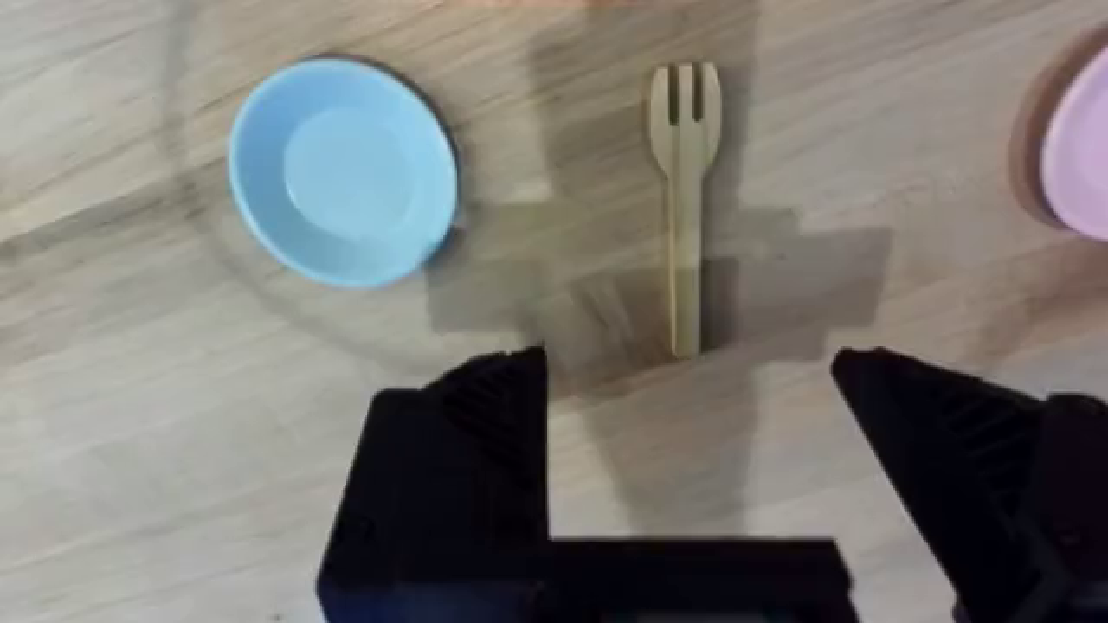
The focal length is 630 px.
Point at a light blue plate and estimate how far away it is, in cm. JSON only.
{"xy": [340, 161], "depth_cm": 22.5}
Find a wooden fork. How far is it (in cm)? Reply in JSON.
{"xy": [686, 94], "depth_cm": 22.1}
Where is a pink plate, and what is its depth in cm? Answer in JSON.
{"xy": [1075, 146], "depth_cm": 23.0}
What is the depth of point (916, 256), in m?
0.253
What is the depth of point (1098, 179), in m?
0.236
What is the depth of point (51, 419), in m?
0.272
